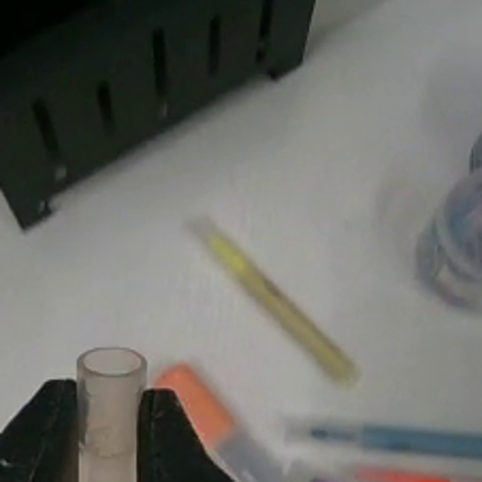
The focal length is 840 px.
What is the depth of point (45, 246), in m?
0.461
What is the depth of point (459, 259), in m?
0.397
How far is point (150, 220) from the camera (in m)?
0.461
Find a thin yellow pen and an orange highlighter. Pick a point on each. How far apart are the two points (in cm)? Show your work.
Thin yellow pen: pixel (233, 259), depth ≈ 44.6 cm
Orange highlighter: pixel (222, 436), depth ≈ 41.5 cm
Gap across the image ≈ 9.0 cm
Depth gap = 44.6 - 41.5 = 3.1 cm
Straight-line distance = sqrt(gap across the image^2 + depth gap^2) = sqrt(9.0^2 + 3.1^2) = 9.5 cm
